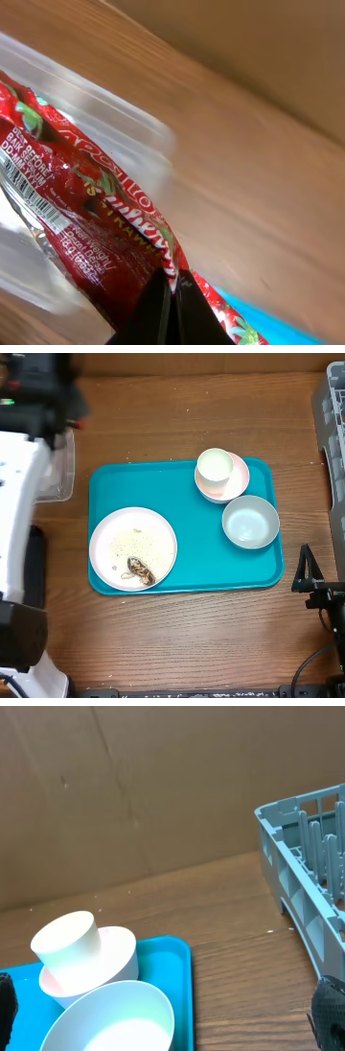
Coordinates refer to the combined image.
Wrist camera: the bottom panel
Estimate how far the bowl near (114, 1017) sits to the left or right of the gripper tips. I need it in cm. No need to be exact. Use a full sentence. Taken left-right from the claw, the bowl near (114, 1017) is located 5 centimeters left.
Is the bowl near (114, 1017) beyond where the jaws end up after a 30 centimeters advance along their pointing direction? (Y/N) N.
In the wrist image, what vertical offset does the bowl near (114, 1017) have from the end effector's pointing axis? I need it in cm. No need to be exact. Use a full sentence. On the wrist cam picture, the bowl near (114, 1017) is away from where the fingers aim, vertically, by 19 centimeters down.
